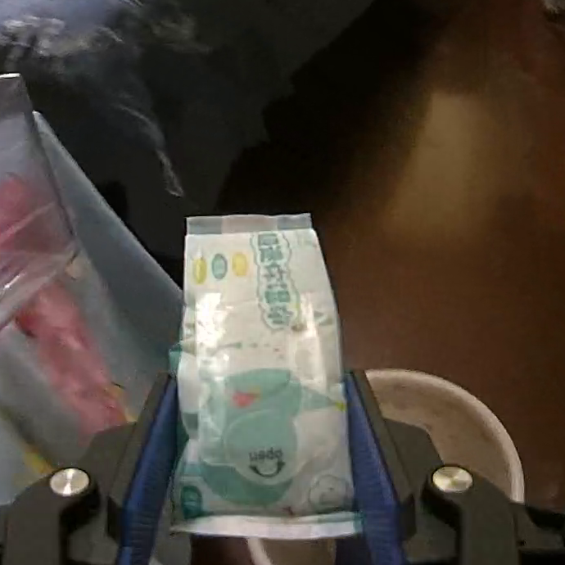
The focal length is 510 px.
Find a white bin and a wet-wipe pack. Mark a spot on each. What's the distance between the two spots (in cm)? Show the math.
White bin: at (458, 426), depth ≈ 40.8 cm
Wet-wipe pack: at (261, 377), depth ≈ 11.7 cm
Offset in the image plane ≈ 21.1 cm
Depth offset = 40.8 - 11.7 = 29.1 cm
Distance = √(offset in the image plane² + depth offset²) = √(21.1² + 29.1²) = 35.9 cm
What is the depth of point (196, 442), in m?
0.108
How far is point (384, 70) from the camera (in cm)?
143.6
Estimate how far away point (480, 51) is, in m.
1.444
